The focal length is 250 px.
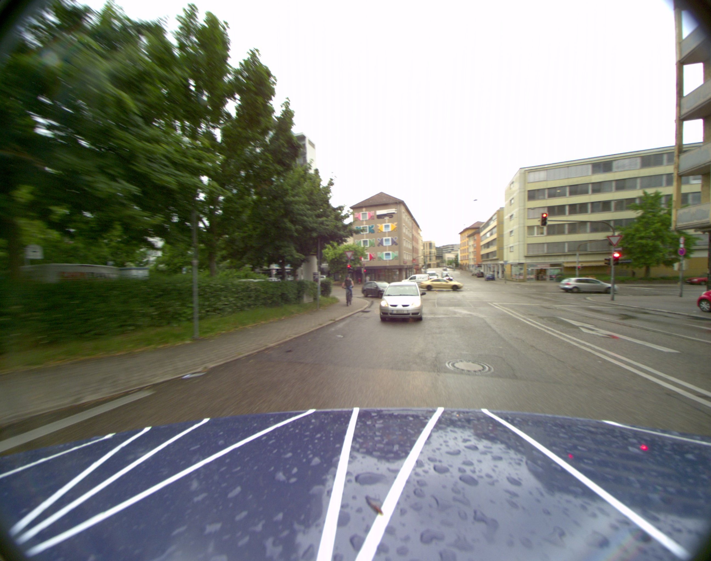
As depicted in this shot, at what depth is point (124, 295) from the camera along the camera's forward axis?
20.2 feet

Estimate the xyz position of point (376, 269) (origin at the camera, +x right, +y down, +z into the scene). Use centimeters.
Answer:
(394, -288, 5071)

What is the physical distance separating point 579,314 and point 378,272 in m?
39.8

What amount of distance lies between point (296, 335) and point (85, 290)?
16.4 ft

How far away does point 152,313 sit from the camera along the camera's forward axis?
686cm

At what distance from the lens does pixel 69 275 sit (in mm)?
6887

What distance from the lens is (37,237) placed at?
6.08 m

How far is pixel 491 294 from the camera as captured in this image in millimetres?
23102

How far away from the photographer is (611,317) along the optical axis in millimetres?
10391

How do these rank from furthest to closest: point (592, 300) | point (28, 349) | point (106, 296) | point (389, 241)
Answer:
1. point (389, 241)
2. point (592, 300)
3. point (106, 296)
4. point (28, 349)

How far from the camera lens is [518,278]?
45.1 meters

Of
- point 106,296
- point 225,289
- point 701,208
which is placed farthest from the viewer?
point 701,208

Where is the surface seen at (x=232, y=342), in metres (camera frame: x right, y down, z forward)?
(-3.40, 1.61, 6.83)

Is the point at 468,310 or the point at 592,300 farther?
the point at 592,300

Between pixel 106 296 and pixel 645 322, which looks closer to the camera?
pixel 106 296

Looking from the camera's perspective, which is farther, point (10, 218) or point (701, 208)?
point (701, 208)

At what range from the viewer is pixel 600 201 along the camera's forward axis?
38.8 metres

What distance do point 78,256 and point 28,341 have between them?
2811cm

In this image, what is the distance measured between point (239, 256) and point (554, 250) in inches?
1893

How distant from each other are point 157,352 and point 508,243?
58.3 m

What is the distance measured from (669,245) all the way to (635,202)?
994 centimetres

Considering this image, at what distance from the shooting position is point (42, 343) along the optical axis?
16.6 feet

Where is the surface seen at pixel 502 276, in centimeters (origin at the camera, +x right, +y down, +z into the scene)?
(3423, -161, 5885)
